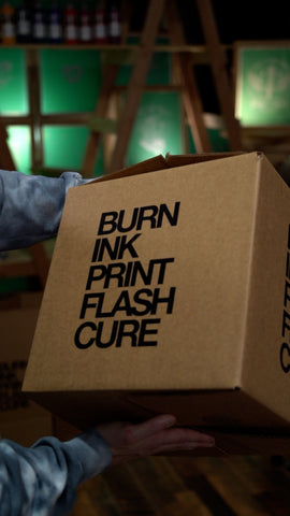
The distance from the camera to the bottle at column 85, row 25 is 454.7 centimetres.
